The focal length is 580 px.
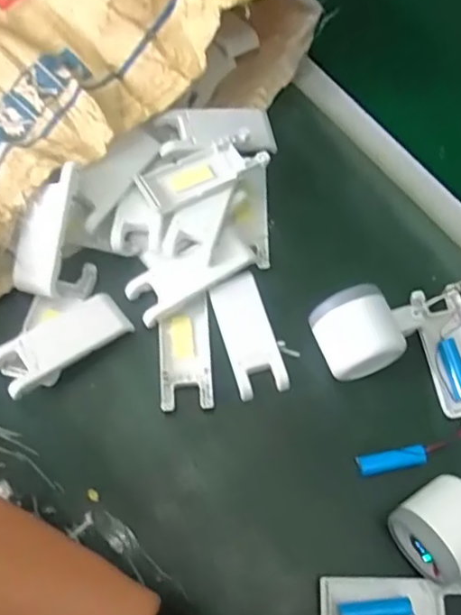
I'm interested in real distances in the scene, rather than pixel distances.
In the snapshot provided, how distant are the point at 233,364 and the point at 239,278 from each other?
72 mm

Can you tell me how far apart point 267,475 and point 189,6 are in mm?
376

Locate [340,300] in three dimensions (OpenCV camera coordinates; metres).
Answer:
(0.079, -0.001, 0.419)

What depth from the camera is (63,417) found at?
43.4 centimetres

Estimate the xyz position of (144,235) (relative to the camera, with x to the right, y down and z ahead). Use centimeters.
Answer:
(-6.8, -5.3, 48.9)

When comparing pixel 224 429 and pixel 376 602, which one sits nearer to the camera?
pixel 376 602

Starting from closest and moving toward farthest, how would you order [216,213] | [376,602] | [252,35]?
[376,602], [216,213], [252,35]

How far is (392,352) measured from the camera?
41.4cm

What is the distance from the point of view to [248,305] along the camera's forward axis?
464 millimetres

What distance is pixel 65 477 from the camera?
42.0cm

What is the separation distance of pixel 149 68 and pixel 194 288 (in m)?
0.193

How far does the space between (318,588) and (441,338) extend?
0.213 metres

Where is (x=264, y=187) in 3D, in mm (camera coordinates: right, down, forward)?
(31, -97, 517)

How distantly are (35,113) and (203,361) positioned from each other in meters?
0.244

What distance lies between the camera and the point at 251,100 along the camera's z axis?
0.564m

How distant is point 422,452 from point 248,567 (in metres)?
0.153

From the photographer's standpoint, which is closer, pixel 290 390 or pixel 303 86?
pixel 290 390

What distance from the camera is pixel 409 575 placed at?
385 millimetres

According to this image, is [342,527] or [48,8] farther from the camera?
[48,8]

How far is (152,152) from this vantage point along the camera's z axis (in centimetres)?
51.2

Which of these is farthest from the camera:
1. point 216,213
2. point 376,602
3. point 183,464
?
point 216,213

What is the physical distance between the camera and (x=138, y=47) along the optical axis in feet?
1.712

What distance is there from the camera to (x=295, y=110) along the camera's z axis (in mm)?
556
